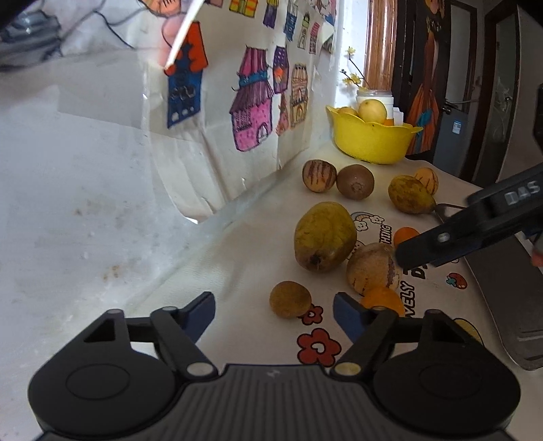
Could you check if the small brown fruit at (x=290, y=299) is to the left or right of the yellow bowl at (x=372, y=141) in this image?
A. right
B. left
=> B
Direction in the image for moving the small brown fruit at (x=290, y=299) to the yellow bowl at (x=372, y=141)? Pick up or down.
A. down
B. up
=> B
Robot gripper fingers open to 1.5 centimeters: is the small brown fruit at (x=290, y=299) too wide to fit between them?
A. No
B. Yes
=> B
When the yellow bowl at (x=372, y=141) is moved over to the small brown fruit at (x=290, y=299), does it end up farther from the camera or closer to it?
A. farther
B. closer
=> B
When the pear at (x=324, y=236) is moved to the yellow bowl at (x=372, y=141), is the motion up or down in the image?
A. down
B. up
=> B
